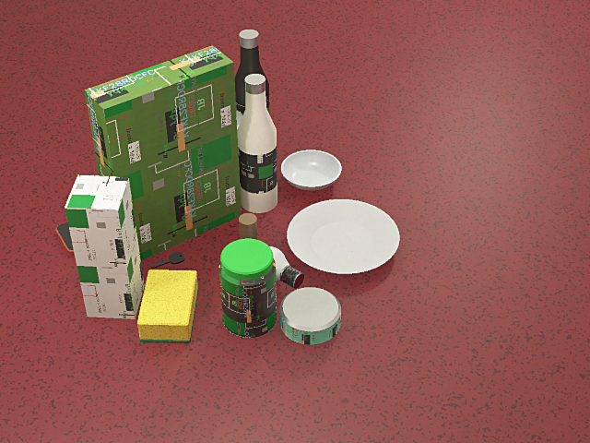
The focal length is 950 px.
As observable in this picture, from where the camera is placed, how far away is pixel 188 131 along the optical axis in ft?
4.44

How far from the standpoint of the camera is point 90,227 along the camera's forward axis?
123.7 centimetres

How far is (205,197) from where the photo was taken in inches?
56.86

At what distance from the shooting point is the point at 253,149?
56.77 inches

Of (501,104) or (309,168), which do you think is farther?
(501,104)

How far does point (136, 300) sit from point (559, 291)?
61.1cm

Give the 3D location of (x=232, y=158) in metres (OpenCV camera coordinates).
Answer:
(-0.094, -0.095, 1.434)

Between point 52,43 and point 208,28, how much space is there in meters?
0.32

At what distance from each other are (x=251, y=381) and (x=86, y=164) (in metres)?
0.56

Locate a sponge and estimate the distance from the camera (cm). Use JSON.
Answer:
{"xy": [168, 306], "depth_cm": 131.0}

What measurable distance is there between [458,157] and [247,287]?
554 mm

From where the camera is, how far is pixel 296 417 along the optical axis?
121.5cm

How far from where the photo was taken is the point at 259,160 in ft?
4.77

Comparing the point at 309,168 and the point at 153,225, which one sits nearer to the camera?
the point at 153,225

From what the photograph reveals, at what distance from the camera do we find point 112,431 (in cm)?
119.9

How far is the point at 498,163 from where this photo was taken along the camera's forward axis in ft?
5.32

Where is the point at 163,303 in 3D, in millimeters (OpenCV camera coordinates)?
(-182, 113, 1315)

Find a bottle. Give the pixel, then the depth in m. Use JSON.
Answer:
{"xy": [257, 150], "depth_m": 1.443}

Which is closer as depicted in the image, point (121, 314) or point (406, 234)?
point (121, 314)
